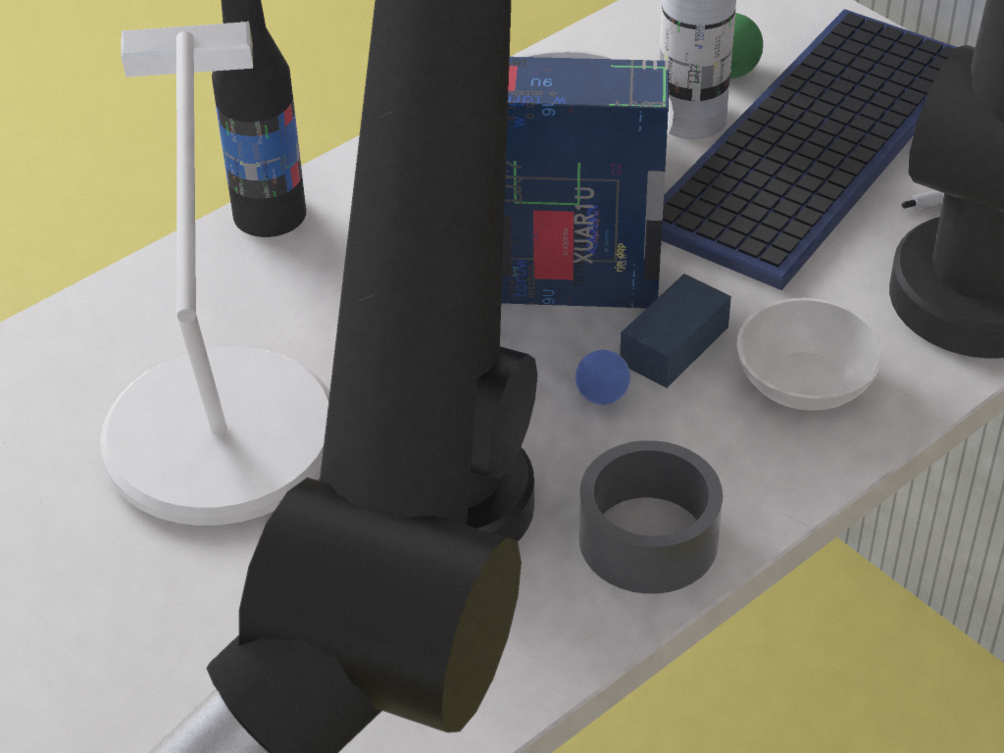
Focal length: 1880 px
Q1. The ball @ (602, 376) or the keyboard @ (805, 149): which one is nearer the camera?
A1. the ball

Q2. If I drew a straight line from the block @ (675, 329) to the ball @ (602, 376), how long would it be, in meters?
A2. 0.07m

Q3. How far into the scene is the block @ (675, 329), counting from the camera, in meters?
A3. 1.38m

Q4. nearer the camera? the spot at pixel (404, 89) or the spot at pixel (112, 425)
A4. the spot at pixel (404, 89)

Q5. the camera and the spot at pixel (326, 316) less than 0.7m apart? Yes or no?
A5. no

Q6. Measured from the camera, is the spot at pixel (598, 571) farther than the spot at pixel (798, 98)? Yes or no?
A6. no

